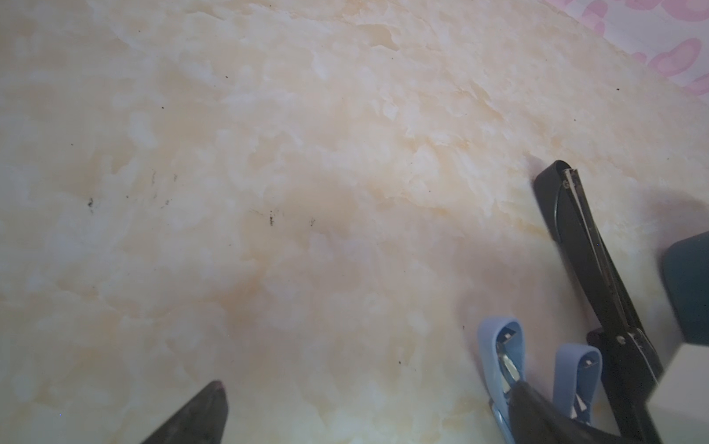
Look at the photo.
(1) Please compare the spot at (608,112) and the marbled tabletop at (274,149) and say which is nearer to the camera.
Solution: That would be the marbled tabletop at (274,149).
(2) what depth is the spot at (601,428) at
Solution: Somewhere near 211 mm.
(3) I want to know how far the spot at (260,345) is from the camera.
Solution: I'd say 167 mm.
